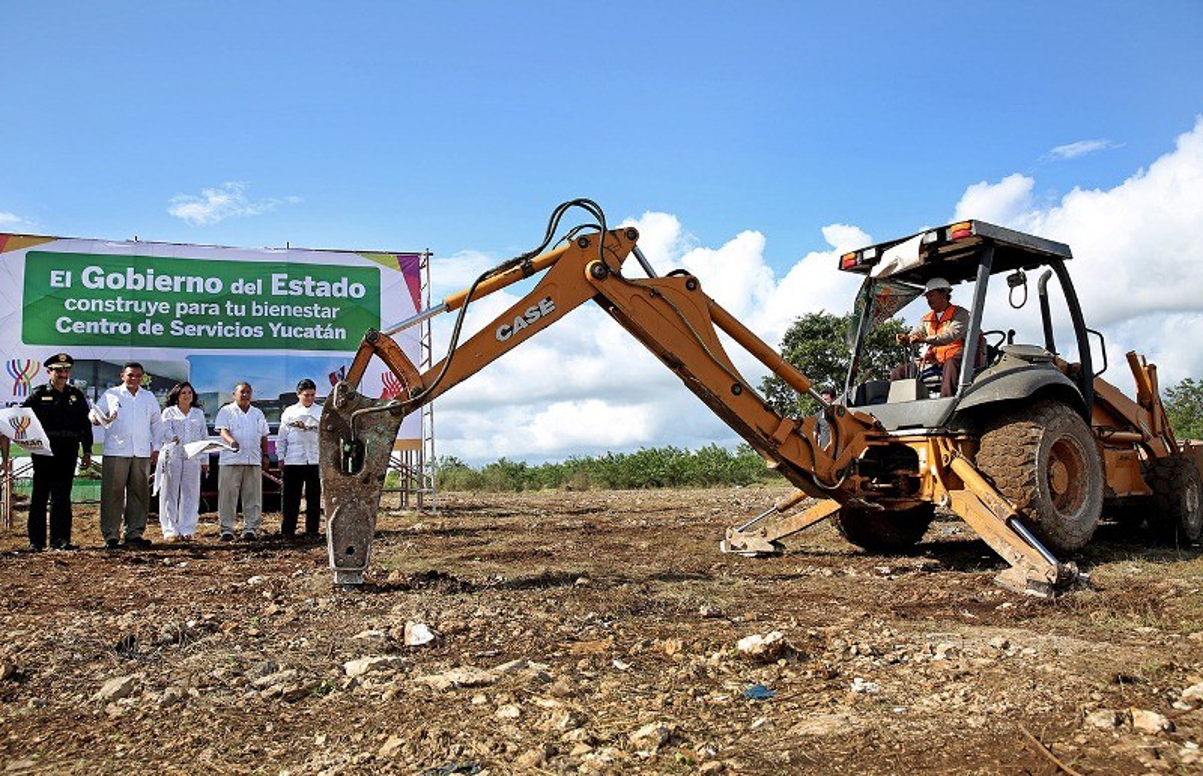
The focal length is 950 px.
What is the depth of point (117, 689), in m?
3.545
